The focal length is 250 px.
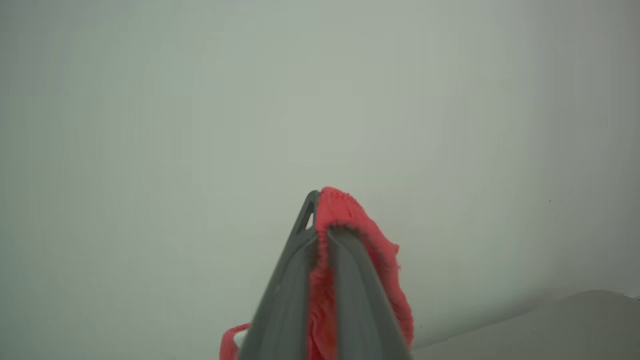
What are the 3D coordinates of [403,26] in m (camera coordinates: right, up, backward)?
(0.157, 0.313, -0.451)

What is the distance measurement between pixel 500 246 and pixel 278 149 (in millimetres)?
643

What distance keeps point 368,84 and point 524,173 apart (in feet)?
1.60

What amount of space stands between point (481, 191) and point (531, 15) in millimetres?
392

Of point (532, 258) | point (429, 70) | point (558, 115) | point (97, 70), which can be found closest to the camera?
point (97, 70)

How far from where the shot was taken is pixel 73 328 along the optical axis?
0.50 metres

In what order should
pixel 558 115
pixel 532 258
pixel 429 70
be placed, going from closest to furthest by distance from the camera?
1. pixel 429 70
2. pixel 558 115
3. pixel 532 258

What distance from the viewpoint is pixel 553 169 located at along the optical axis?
2.064 ft

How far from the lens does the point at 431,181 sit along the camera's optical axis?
57.3 centimetres

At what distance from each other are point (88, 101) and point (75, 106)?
0.02 m

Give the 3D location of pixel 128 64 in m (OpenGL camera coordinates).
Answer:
(-0.319, 0.213, -0.388)

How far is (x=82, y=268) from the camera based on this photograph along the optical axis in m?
0.48

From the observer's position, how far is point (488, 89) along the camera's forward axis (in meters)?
0.51

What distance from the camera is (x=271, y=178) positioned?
0.51 metres

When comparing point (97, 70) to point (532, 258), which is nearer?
point (97, 70)

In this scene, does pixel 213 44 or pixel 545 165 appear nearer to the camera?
pixel 213 44

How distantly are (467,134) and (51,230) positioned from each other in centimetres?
89.8

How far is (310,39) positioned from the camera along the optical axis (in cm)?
42.9

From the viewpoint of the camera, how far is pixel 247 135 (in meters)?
0.45

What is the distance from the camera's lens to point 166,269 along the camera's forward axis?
0.51 meters

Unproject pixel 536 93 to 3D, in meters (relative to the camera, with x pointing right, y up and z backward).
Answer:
(0.496, 0.228, -0.537)

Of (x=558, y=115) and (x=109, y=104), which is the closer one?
(x=109, y=104)

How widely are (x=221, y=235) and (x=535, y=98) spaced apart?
773 millimetres
